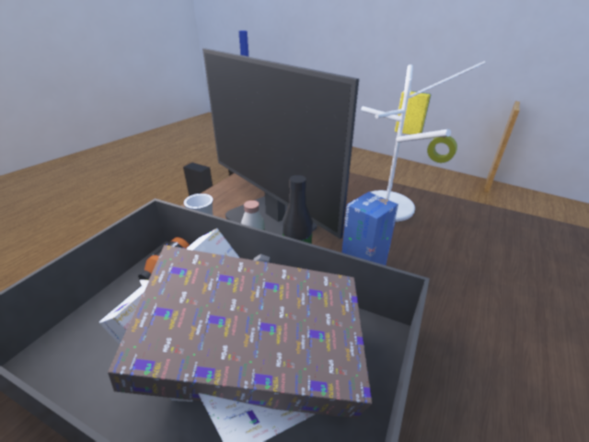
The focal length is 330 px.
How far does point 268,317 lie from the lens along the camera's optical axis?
1.465ft

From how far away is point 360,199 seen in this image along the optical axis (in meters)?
0.617

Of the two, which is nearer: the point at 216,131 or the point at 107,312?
the point at 107,312

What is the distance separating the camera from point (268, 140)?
2.453 feet

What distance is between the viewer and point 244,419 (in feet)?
1.251

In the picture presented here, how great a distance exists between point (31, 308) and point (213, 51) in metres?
0.652

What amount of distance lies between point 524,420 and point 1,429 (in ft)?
2.423

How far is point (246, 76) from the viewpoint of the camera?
0.723 meters

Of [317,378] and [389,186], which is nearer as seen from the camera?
[317,378]

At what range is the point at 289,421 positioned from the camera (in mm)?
408

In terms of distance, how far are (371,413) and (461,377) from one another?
166 millimetres

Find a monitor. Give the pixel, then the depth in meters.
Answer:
(283,133), 0.695 meters

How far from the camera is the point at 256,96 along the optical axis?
0.721 metres

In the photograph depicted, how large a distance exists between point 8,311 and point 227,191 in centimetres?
60.7

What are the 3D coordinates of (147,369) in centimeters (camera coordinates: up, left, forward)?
(-16.5, 16.3, 36.4)

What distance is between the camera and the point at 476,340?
0.580 metres

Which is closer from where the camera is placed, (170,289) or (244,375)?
(244,375)

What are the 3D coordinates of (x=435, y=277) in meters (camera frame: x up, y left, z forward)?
(-0.123, -0.306, 0.710)

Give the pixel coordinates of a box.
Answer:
(246,336)
